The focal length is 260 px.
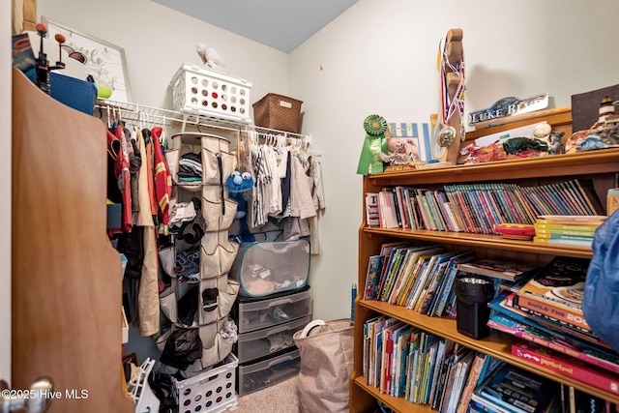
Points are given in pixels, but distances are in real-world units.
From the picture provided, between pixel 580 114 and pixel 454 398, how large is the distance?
3.77 ft

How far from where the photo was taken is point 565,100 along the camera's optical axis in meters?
1.01

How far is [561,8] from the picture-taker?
3.32ft

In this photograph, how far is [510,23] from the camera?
1.14m

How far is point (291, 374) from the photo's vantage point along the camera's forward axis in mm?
1993

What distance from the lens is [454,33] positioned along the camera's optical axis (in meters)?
1.11

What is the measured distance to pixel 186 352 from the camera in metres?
1.51

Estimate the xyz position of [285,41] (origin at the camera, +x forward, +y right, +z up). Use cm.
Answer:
(231, -21, 149)

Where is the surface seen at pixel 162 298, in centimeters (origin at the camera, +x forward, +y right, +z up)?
(154, -88, -55)

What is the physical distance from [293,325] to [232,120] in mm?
1645

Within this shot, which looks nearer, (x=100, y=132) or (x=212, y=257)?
(x=100, y=132)

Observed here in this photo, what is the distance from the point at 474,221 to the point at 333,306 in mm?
1323

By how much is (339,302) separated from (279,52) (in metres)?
2.35

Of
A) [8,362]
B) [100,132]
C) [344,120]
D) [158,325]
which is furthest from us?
[344,120]

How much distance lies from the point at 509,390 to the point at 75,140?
1.58 meters

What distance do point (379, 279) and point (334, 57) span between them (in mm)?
1716

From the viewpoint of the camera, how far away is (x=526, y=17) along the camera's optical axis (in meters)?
1.10

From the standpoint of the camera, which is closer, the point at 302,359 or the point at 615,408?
the point at 615,408

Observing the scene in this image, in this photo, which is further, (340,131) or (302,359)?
(340,131)

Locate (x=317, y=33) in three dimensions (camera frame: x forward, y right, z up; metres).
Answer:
(2.18, 0.07, 1.47)

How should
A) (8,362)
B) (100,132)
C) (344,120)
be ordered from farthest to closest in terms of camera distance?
(344,120) > (100,132) > (8,362)

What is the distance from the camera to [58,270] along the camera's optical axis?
639mm

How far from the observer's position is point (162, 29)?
6.23ft
